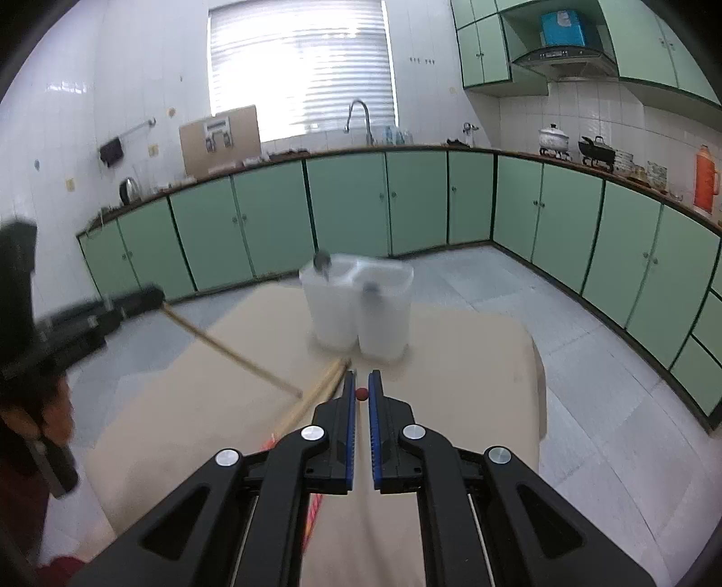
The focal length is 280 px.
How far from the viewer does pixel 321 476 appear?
0.201ft

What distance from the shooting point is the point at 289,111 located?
5.425ft

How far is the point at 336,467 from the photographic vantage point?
0.212 feet

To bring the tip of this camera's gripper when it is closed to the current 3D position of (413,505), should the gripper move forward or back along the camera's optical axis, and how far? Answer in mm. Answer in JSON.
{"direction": "forward", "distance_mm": 88}

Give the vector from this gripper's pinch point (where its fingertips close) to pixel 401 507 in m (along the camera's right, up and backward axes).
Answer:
(0.038, -0.157, -0.087)

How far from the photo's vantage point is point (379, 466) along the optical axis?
6.7 cm

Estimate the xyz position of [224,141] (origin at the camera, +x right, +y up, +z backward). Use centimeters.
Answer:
(-87.7, 107.3, -139.0)

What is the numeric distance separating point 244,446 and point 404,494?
194mm

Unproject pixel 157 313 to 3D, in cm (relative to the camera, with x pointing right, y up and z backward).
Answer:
(-145.1, -4.1, -159.0)

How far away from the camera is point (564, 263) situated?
133.4cm

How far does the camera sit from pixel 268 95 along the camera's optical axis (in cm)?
153.7

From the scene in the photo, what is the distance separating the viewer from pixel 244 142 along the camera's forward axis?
1.44 metres

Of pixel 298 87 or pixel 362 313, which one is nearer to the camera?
pixel 362 313

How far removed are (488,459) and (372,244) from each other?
1.78 m

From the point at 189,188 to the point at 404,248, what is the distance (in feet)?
4.79

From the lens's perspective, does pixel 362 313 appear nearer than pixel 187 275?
Yes

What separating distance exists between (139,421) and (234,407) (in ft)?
0.59

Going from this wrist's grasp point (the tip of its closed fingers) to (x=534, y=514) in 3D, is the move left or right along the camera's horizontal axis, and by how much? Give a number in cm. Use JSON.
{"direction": "right", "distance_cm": 4.0}

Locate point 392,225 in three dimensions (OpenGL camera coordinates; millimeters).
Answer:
(208, 537, -1741)

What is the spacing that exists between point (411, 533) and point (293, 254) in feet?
5.53

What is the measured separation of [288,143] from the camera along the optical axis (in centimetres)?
178.7

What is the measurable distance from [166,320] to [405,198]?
1753mm

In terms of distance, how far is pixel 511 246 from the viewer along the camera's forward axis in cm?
181.9

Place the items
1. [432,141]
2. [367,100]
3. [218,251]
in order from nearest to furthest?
1. [218,251]
2. [367,100]
3. [432,141]

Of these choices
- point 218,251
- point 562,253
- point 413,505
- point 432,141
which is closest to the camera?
point 413,505

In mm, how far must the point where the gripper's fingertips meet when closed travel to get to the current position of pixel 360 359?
276

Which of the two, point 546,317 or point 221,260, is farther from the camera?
point 221,260
